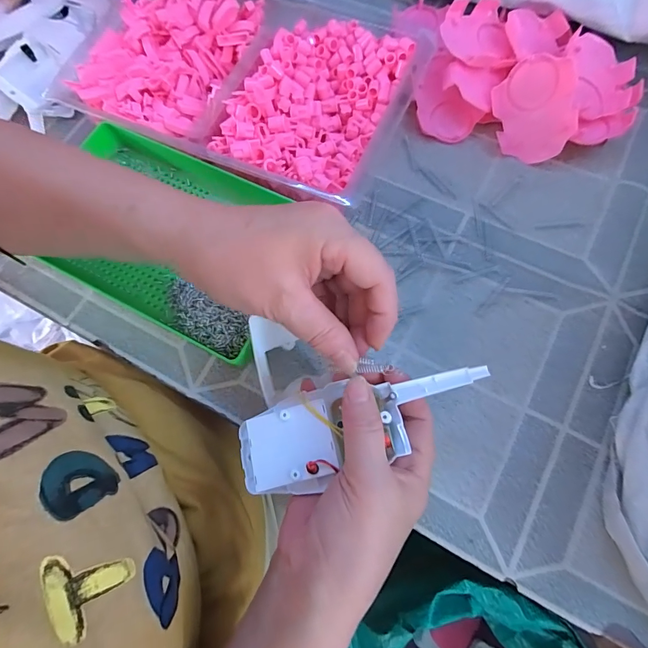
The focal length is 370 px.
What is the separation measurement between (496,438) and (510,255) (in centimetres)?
16.1

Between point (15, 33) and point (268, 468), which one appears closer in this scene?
point (268, 468)

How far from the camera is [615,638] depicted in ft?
0.81

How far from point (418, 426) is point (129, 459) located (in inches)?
8.08

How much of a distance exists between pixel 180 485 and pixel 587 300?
373 mm

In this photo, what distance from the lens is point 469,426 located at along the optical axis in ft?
0.97

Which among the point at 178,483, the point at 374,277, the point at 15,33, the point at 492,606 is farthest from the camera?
the point at 15,33

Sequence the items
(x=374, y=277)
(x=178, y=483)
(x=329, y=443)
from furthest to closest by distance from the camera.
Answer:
(x=178, y=483) > (x=329, y=443) > (x=374, y=277)

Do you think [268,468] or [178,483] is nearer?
[268,468]

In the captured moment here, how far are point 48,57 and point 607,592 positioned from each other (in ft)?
2.27

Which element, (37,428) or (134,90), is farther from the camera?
(134,90)

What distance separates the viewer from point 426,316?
32.2cm

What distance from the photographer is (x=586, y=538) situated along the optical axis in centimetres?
26.7

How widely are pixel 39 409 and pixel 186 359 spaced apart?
12.6 cm

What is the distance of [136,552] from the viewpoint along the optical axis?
0.20 meters

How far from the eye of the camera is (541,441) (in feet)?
0.94

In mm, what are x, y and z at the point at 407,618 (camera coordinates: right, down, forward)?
(72, 252, 316)

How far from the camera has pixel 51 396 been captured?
220 millimetres

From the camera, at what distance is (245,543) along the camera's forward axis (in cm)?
31.2

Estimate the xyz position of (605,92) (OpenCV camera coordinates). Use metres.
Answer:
(0.263, -0.216, 0.346)

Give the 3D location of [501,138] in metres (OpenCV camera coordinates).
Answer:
(0.173, -0.180, 0.360)

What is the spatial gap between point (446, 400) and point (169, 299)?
25.1 centimetres

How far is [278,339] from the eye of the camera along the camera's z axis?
0.29 meters
